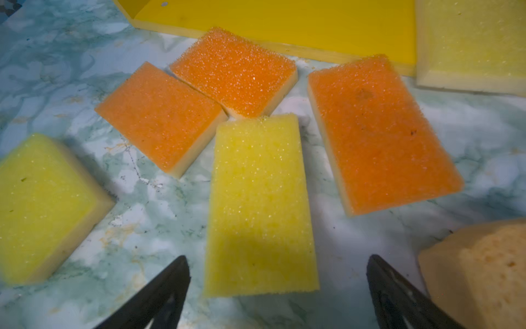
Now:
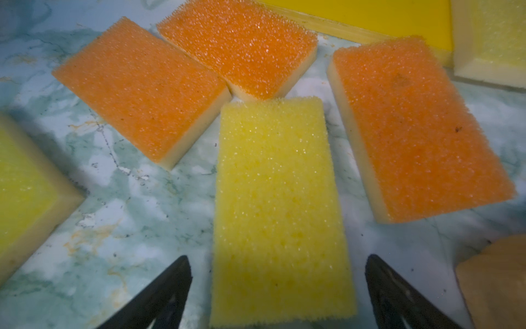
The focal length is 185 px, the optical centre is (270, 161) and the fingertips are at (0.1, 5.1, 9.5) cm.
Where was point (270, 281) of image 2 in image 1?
[249, 261]
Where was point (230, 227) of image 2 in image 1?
[220, 220]
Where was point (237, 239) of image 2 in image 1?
[225, 229]
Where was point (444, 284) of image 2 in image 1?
[407, 269]
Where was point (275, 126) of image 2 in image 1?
[258, 139]
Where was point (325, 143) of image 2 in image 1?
[298, 150]
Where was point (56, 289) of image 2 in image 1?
[94, 273]
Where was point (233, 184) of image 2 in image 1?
[223, 187]
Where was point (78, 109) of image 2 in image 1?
[112, 134]
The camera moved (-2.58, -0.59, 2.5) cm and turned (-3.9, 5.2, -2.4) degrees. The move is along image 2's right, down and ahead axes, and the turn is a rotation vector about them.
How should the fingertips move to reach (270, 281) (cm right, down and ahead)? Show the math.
In image 1: (249, 261)
Lens distortion: small
With the camera's turn undone = (249, 261) rotated by (3.9, -5.2, 2.4) degrees = (229, 245)
Shift in x = 229 - 270 = -41 px
Pixels from centre = 229 - 270 = -41 px
Depth = (focal length * move right - pixels from centre * move ahead) / shift = (185 * (-2.58) - (-41) * 2.5) / (-41) = (-477.3 - (-102.5)) / (-41) = -374.8 / (-41) = 9.1 cm
Right of the camera: about 0.0 cm
Down from the camera: about 5.5 cm
Offset = (right, down, depth) - fingertips = (0.0, 5.5, 9.1) - (0.1, 5.1, 9.5) = (-0.1, 0.4, -0.4) cm
If I closed now, would that point be between the fingertips? yes
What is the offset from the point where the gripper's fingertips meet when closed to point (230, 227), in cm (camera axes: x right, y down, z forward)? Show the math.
In image 1: (220, 220)
Lens distortion: small
With the camera's turn undone = (220, 220) rotated by (3.9, -5.2, 2.4) degrees = (200, 205)
Shift in x = 200 - 230 = -30 px
Pixels from centre = 200 - 270 = -70 px
Depth = (focal length * move right - pixels from centre * move ahead) / shift = (185 * (-2.58) - (-70) * 2.5) / (-30) = (-477.3 - (-175)) / (-30) = -302.3 / (-30) = 10.1 cm
Right of the camera: about -2.2 cm
Down from the camera: about 3.4 cm
Offset = (right, down, depth) - fingertips = (-2.2, 3.4, 10.1) - (0.1, 5.1, 9.5) = (-2.3, -1.7, 0.6) cm
If I closed now, would that point be between the fingertips? maybe
